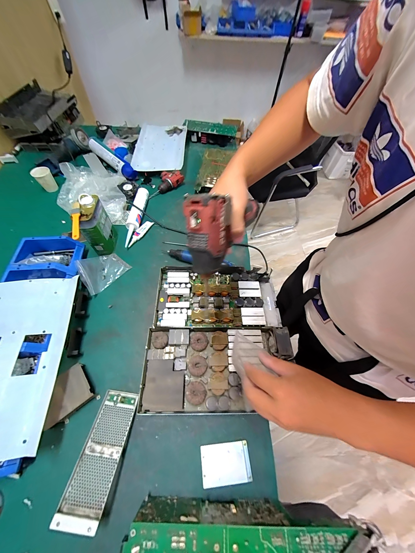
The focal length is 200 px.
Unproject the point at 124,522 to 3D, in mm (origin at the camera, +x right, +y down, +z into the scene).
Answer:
(-168, 499, 395)

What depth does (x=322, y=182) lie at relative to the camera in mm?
2253

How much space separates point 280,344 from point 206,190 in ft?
2.44

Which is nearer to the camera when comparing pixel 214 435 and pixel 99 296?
pixel 214 435

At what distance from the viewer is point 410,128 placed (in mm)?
195

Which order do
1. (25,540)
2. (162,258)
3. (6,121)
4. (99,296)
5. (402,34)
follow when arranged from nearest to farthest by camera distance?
(402,34) → (25,540) → (99,296) → (162,258) → (6,121)

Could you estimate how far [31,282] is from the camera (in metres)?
0.57

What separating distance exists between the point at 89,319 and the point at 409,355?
74.0 centimetres

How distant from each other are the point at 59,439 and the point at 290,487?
112.3cm

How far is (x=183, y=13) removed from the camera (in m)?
1.53

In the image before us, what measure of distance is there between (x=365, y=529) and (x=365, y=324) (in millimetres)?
354

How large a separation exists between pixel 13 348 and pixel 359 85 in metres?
0.81

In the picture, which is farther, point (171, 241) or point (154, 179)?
point (154, 179)

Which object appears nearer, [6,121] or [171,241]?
[171,241]

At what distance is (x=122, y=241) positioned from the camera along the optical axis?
75.2 centimetres

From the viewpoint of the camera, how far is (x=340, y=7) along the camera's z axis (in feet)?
5.19

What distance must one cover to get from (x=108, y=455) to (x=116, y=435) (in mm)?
34

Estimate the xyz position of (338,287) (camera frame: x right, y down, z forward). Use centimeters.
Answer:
(22.9, 2.0, 34.1)

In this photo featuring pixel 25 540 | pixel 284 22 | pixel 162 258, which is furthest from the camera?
pixel 284 22

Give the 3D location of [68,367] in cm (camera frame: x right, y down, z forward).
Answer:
(-37.1, 24.2, 52.2)

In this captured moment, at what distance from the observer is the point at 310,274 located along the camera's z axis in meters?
0.53

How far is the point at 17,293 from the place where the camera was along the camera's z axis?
1.811 feet

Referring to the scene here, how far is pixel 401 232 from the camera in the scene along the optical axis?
0.707ft
